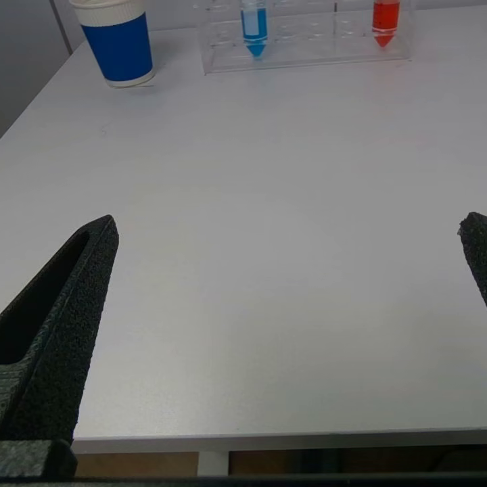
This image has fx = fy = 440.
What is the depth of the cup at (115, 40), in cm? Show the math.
Real span: about 6.6 cm
Edge pixels: (89, 44), (148, 36)
Span in the image = sqrt((148 - 89)^2 + (44 - 36)^2) = 60 px
Distance = focal length * real span / span in the image = 440 * 6.6 / 60 = 48.4 cm
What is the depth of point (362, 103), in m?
0.445
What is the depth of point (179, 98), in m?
0.486
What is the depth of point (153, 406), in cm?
23.2
